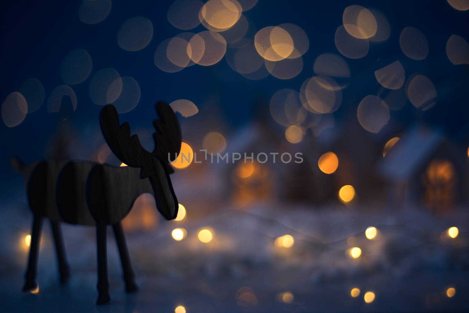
**Question:** How much distance separates the camera from the wooden reindeer figure? Answer in a sentence.
**Answer:** The wooden reindeer figure appears at a camera distance of 26.0 centimeters.

**Question:** How wide must the gripper open to fit around the wooden reindeer figure? Answer in a sentence.
**Answer:** The span of the wooden reindeer figure from edge to edge is 11.7 centimeters.

